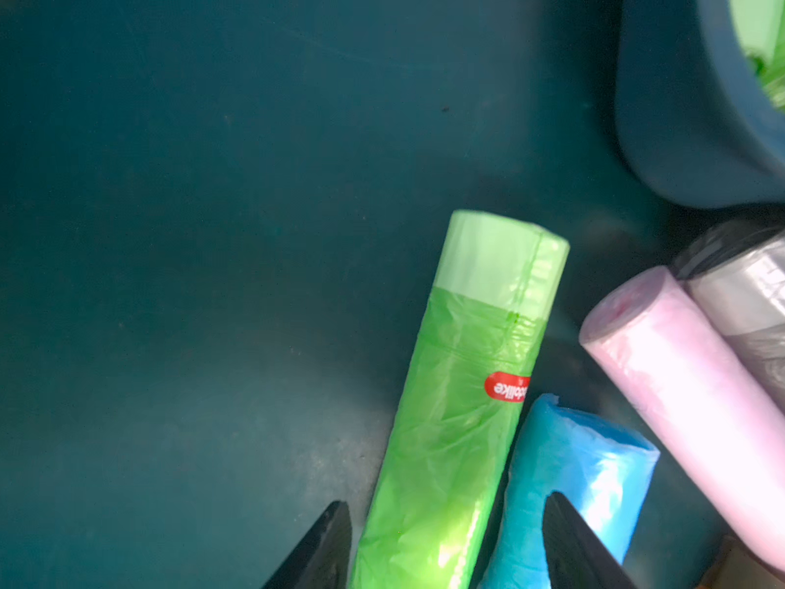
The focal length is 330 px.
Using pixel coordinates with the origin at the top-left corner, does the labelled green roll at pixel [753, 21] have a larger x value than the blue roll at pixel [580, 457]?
yes
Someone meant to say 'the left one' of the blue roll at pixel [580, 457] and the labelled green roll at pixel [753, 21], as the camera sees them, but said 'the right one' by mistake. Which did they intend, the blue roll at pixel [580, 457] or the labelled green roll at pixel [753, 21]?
the blue roll
